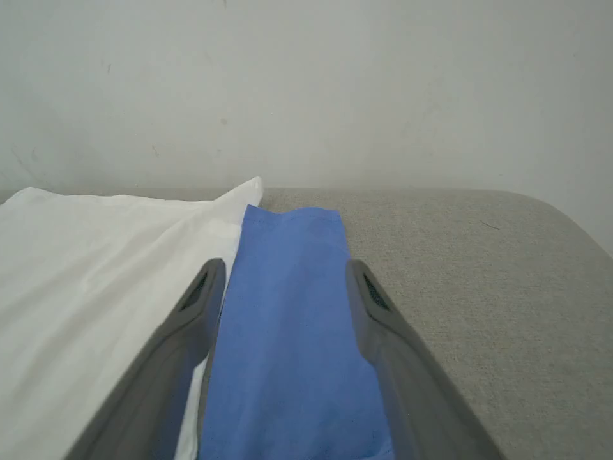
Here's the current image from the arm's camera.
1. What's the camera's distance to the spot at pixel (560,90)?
0.434 m
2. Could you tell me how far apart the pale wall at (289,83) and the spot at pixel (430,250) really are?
0.295 m
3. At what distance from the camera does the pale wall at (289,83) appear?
0.437 m
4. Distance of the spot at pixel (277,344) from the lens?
0.217 m
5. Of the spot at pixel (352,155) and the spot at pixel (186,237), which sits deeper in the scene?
the spot at pixel (352,155)
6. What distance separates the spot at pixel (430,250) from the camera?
0.304 m
